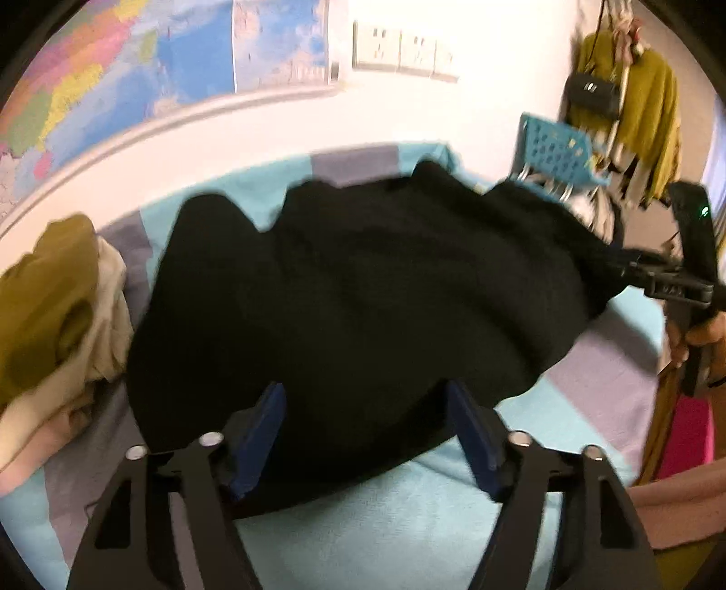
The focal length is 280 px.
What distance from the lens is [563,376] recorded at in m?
0.180

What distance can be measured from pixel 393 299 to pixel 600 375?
0.658 feet

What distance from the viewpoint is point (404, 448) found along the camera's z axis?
0.397 feet

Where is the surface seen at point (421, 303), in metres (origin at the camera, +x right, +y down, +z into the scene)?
(0.032, -0.005, 0.152)

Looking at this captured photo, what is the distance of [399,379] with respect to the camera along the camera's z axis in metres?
0.126

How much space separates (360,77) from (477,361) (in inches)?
17.00

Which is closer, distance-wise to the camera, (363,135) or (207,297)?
(207,297)

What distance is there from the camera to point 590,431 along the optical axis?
0.143m

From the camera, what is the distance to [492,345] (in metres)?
0.139

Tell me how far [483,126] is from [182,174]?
2.092 ft

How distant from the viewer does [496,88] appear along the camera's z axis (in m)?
0.457

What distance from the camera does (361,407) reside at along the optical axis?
0.119m

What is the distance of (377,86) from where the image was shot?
344 millimetres

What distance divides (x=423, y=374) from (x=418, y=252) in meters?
0.083

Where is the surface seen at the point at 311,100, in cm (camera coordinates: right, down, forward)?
(-7.3, -30.2, 31.2)

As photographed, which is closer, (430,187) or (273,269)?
(273,269)

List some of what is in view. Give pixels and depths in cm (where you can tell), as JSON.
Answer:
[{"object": "large black garment", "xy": [363, 282], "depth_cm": 16.2}, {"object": "black bag", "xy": [594, 95]}]

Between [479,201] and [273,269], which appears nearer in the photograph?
[273,269]
